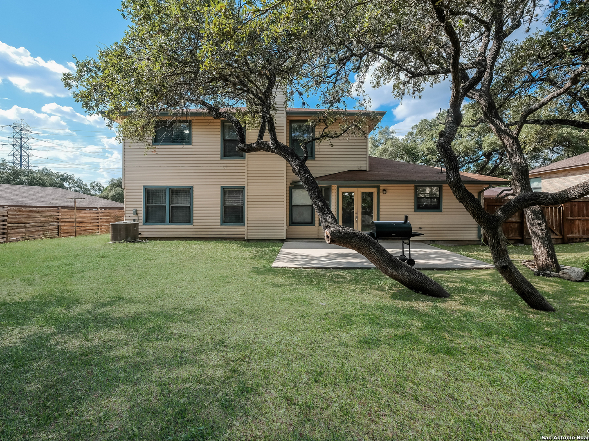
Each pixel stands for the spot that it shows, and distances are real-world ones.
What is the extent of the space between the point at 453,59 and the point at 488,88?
10.3 feet

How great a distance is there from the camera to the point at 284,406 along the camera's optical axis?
5.90 ft

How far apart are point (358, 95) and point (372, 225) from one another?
4408 mm

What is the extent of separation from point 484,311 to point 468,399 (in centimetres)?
219

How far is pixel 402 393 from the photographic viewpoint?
1903 mm

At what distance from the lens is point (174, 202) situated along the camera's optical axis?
11142 millimetres

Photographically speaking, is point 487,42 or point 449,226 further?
point 449,226

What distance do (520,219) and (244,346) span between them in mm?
11866

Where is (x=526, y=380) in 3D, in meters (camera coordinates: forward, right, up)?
(2.05, 1.87, -1.29)

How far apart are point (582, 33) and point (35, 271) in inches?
491

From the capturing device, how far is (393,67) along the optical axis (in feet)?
24.2

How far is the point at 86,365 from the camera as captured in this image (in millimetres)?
2303

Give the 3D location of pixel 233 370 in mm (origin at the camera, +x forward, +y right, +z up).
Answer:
(2216, -520, -1284)

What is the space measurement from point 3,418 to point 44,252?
870 centimetres

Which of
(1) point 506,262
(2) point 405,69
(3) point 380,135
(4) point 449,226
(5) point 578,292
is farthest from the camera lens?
(3) point 380,135

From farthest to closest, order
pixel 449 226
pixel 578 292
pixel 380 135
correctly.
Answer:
pixel 380 135 > pixel 449 226 > pixel 578 292

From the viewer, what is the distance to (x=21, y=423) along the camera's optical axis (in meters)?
1.67

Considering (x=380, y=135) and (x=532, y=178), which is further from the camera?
(x=380, y=135)

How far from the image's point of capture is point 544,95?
24.3ft

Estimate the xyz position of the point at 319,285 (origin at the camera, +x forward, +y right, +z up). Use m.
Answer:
(4.84, 0.48, -1.22)

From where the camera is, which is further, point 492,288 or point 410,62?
point 410,62

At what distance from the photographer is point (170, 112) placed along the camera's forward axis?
9.03m

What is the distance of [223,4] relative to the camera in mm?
3922
